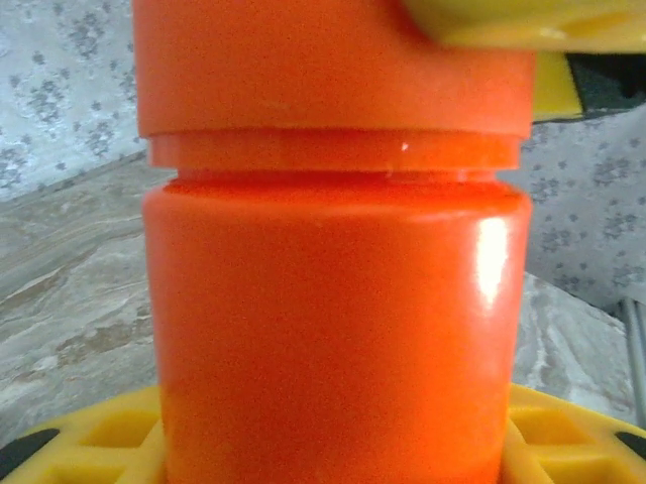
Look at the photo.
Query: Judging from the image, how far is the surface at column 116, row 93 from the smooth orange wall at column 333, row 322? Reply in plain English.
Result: Looks like 57.9 centimeters.
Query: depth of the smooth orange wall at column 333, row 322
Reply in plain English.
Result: Maybe 4.5 centimeters.
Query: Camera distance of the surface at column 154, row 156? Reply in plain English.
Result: Close to 5.3 centimeters.
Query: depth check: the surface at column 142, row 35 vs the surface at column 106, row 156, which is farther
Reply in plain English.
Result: The surface at column 106, row 156 is farther.
